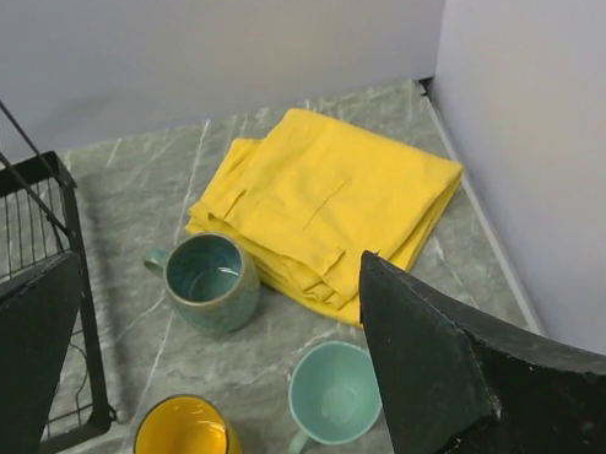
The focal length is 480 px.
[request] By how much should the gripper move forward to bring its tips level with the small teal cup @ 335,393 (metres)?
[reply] 0.081
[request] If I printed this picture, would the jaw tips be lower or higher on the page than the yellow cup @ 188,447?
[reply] higher
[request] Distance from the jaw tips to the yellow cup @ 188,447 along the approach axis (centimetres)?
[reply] 4.4
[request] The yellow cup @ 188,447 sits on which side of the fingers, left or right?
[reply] left
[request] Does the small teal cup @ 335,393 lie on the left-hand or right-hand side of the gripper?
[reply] right
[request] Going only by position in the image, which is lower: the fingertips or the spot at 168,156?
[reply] the fingertips
